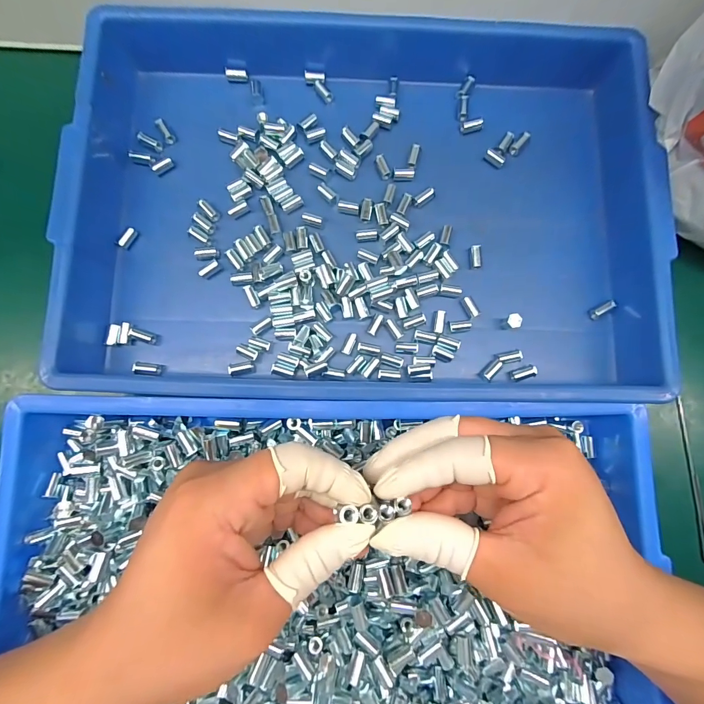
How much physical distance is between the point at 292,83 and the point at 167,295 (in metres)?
0.205

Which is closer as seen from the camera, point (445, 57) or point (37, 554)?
point (37, 554)

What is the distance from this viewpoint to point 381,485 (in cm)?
18.2

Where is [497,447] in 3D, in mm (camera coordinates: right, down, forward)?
(66, 43, 165)

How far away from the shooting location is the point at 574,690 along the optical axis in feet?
0.762

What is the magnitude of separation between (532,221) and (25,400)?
38.8cm

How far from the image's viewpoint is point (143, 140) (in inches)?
12.17

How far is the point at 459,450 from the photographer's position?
169mm

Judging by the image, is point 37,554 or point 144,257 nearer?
point 37,554

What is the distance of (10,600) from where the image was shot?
235 millimetres

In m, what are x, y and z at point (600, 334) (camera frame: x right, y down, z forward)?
(0.195, -0.014, 0.285)

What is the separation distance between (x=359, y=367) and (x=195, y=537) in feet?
0.531

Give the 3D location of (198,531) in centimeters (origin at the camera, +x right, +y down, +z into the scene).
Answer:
(-5.9, 7.0, 14.6)

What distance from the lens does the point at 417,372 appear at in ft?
0.884

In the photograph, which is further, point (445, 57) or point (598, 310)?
point (445, 57)

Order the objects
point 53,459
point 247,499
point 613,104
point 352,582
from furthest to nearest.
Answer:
point 613,104 → point 53,459 → point 352,582 → point 247,499

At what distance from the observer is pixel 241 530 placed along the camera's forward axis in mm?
157

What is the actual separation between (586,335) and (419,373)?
138 millimetres

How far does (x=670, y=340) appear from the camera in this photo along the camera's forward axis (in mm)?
242

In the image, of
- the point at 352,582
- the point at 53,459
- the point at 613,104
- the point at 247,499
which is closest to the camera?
the point at 247,499

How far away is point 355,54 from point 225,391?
0.981ft

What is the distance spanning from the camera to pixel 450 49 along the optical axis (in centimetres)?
31.3

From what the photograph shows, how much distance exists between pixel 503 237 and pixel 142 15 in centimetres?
32.6
